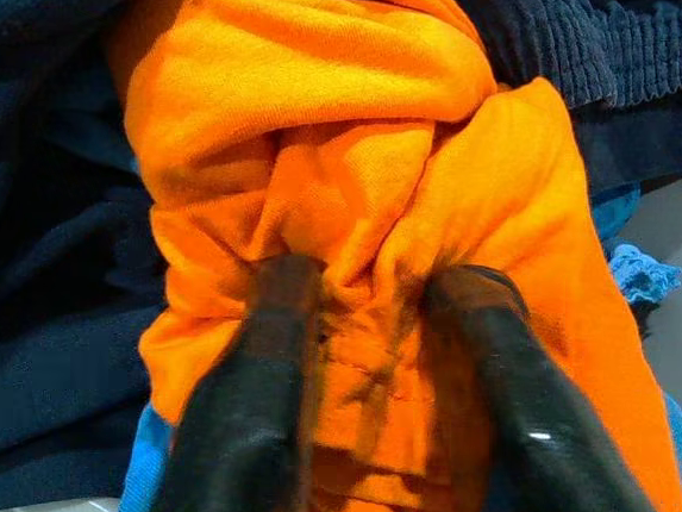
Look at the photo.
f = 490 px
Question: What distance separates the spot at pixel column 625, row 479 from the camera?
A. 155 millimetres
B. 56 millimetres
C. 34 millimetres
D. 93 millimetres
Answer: B

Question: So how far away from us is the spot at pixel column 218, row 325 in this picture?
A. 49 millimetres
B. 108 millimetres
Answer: B

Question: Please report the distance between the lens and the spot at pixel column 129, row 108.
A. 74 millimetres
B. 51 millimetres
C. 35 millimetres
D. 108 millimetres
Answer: D

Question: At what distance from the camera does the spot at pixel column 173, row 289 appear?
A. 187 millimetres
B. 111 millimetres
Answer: B

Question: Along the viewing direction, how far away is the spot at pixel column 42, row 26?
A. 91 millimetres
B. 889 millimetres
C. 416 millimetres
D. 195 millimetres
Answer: A

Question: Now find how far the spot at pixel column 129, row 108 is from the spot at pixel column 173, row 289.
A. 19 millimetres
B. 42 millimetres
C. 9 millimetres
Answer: B

